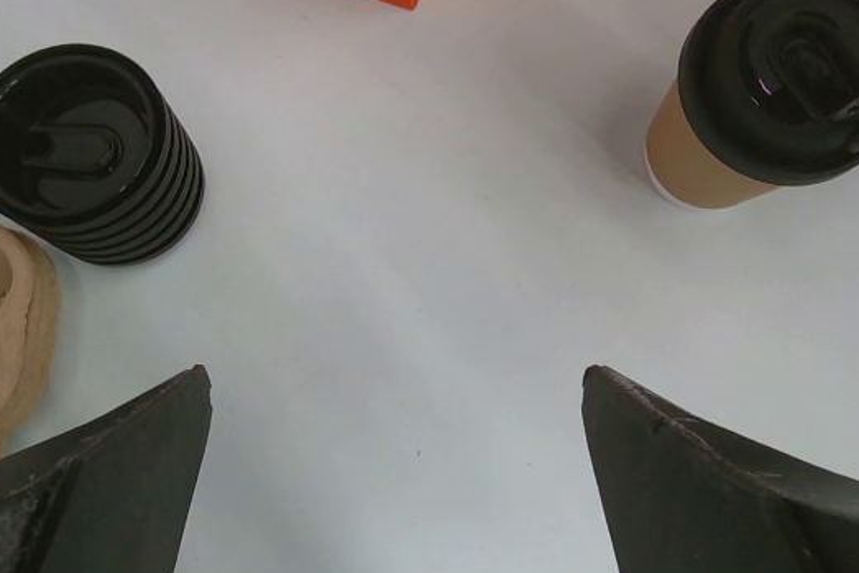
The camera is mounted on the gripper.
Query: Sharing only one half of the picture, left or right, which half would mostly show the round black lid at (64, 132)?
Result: left
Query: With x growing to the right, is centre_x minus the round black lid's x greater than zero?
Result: yes
